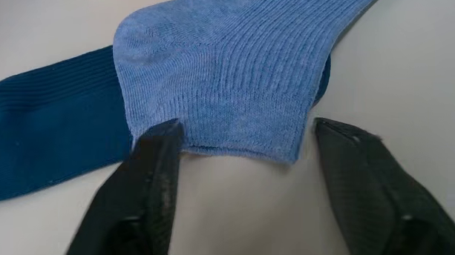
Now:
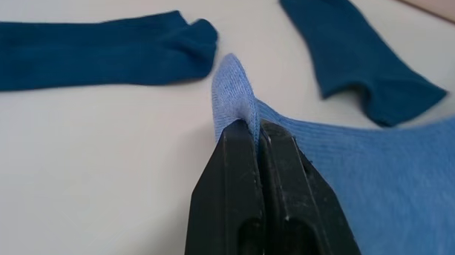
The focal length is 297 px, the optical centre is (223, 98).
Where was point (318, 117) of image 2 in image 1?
out of view
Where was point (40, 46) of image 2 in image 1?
[58, 101]
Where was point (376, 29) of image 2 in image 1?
out of view
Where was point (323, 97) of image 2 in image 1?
out of view
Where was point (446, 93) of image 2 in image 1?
out of view
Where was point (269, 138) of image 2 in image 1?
on the gripper
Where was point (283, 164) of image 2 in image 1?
on the gripper
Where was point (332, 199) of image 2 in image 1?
on the gripper
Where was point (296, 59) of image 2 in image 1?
out of view
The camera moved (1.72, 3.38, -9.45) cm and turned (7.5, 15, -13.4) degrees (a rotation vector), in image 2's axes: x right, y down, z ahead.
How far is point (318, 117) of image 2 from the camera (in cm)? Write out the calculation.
In image 1: out of view, so can't triangulate
Depth by eye ≈ 19.1 cm
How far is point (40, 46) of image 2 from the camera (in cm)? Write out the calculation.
In image 1: (58, 101)
Lens distortion: small
With the camera's turn undone = (58, 101) rotated by (-7.5, -15, 13.4) degrees = (-64, 88)
Parallax in x = -64 − 40 = -104 px
Pixels from centre = -64 − 223 = -287 px
Depth = (focal length × move right − pixels from centre × move ahead) ÷ parallax = (297 × 1.72 − (-287) × (-9.45)) ÷ (-104) = (510.84 − 2712.15) ÷ (-104) = -2201.31 ÷ (-104) = 21.2 cm
